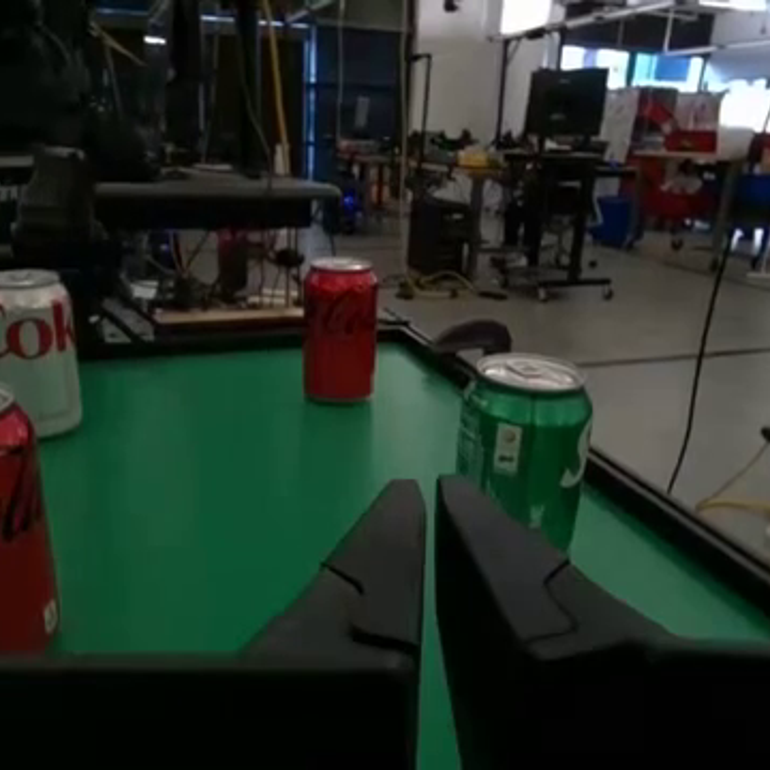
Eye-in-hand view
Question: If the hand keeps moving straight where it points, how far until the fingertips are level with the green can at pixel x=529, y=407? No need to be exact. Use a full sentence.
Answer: Counting only the direction the gripper points, the green can at pixel x=529, y=407 is ahead of the jaw tips by 0.21 m.

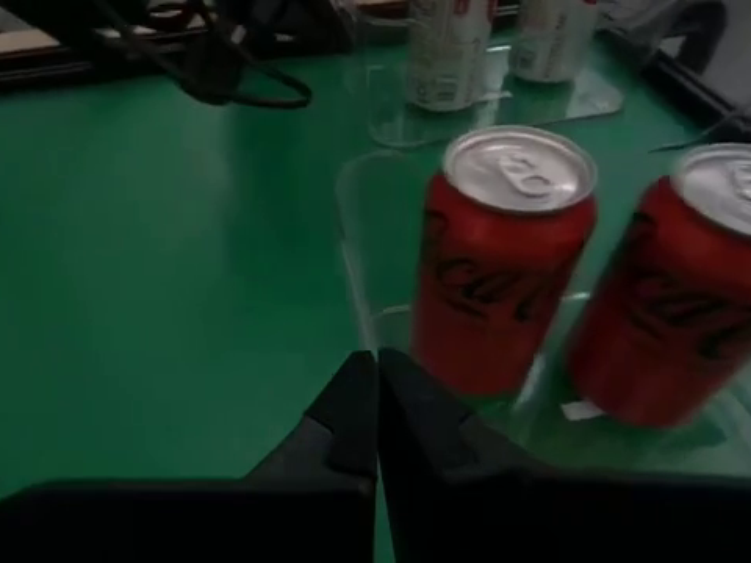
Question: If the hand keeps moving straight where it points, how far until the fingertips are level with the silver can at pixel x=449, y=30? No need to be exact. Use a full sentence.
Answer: Counting only the direction the gripper points, the silver can at pixel x=449, y=30 is ahead of the jaw tips by 0.36 m.

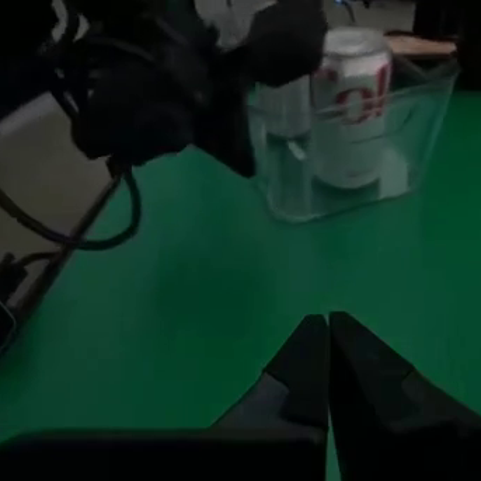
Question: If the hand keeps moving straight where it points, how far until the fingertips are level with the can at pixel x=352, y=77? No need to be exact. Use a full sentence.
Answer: Counting only the direction the gripper points, the can at pixel x=352, y=77 is ahead of the jaw tips by 0.28 m.

